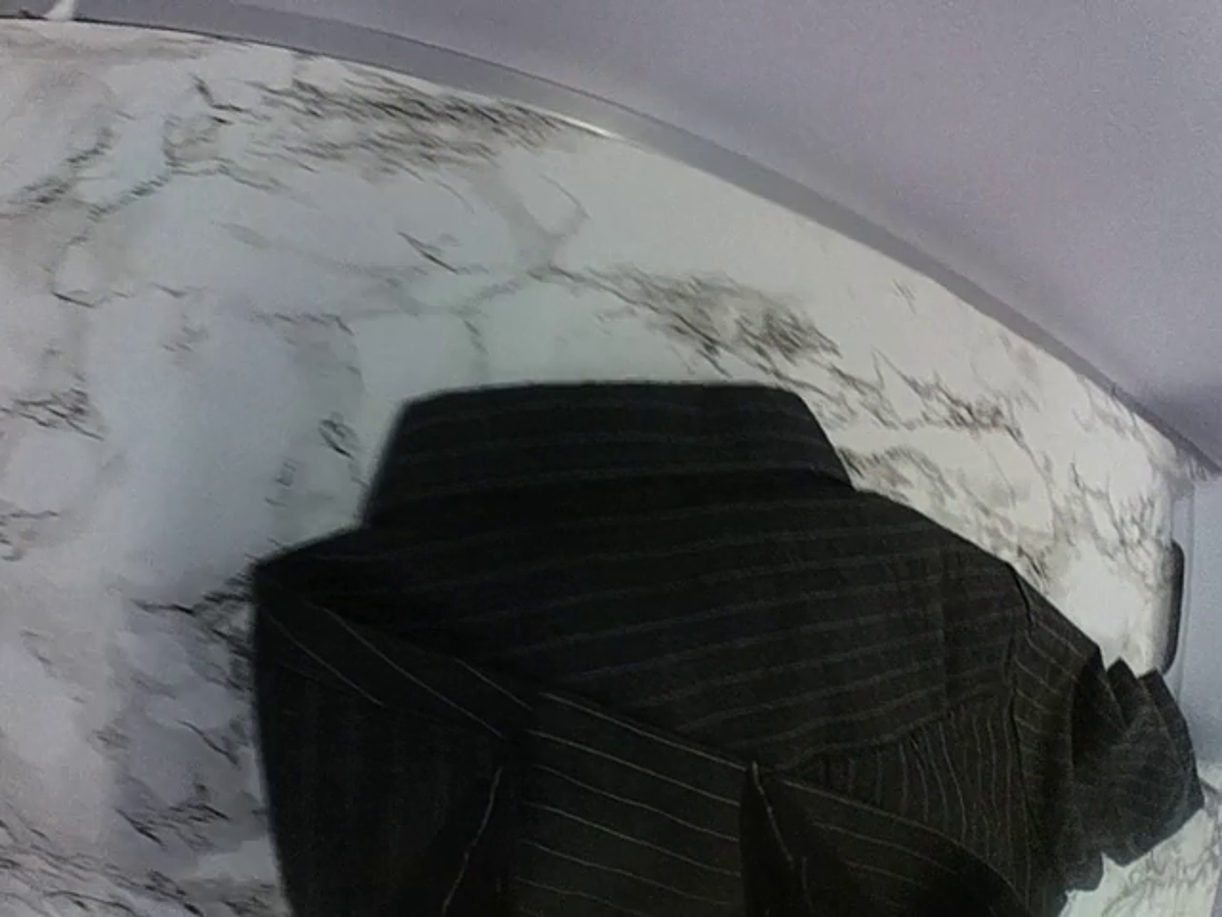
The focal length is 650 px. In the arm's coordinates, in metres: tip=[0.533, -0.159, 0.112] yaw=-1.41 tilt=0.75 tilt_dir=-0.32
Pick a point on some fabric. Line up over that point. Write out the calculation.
Fabric: pixel (617, 660)
Going straight down, the gripper lands at: (511, 725)
Offset right in the picture ≈ 0.034 m
Offset up in the picture ≈ 0.017 m
Picture right, in the arm's axes = (cos(yaw), sin(yaw)) = (cos(-1.41), sin(-1.41)) = (0.160, -0.987)
Picture up, in the arm's axes = (-sin(yaw), cos(yaw)) = (0.987, 0.160)
Move = offset right × picture right + offset up × picture up = 0.034 × (0.160, -0.987) + 0.017 × (0.987, 0.160) = (0.022, -0.031) m
Target = tip + move = (0.533, -0.159) + (0.022, -0.031) = (0.555, -0.190) m
Distance to move = √(0.022² + (-0.031)²) = 0.038 m
Lined up before the move (within 0.02 m)? 0.038 ≥ 0.02, so no
